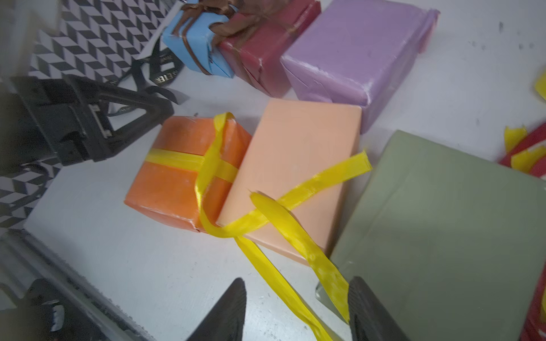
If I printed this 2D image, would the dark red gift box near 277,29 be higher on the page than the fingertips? Yes.
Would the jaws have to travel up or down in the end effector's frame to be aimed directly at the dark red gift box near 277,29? In gripper coordinates, pointing straight at the dark red gift box near 277,29 requires the gripper to move up.
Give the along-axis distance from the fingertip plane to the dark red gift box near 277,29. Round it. The forward distance from the fingertips along the gripper's pointing direction to the dark red gift box near 277,29 is 28 cm.
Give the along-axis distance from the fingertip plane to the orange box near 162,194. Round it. The forward distance from the fingertips along the gripper's pointing direction to the orange box near 162,194 is 13 cm.
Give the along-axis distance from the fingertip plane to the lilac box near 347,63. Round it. The forward distance from the fingertips along the gripper's pointing direction to the lilac box near 347,63 is 18 cm.
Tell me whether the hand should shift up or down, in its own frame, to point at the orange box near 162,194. In the end effector's frame, the vertical direction toward the orange box near 162,194 is down.
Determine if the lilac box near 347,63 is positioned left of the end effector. no
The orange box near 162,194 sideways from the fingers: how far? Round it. Relative to the jaws, the side-to-side position of the orange box near 162,194 is 15 cm to the left.
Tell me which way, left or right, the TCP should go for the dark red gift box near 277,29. Compared with the jaws, the dark red gift box near 277,29 is off to the left.
